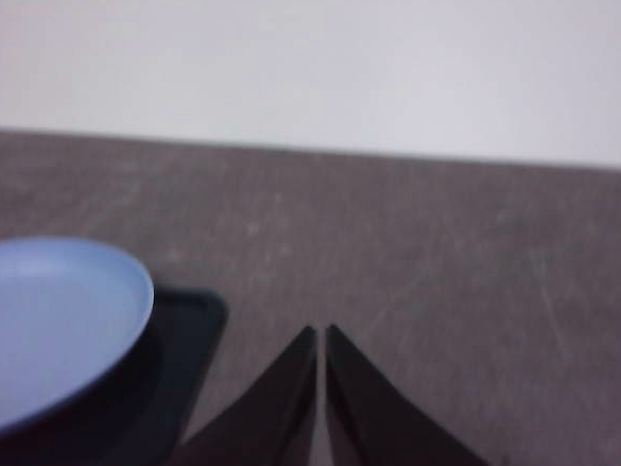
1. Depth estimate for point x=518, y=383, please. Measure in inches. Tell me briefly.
In this image, the depth of point x=518, y=383 is roughly 12.5 inches.
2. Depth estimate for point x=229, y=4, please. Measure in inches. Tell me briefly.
In this image, the depth of point x=229, y=4 is roughly 24.9 inches.
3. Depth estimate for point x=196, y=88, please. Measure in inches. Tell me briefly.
In this image, the depth of point x=196, y=88 is roughly 27.1 inches.
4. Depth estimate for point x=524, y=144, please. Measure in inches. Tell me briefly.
In this image, the depth of point x=524, y=144 is roughly 27.1 inches.
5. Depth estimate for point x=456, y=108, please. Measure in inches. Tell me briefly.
In this image, the depth of point x=456, y=108 is roughly 26.5 inches.
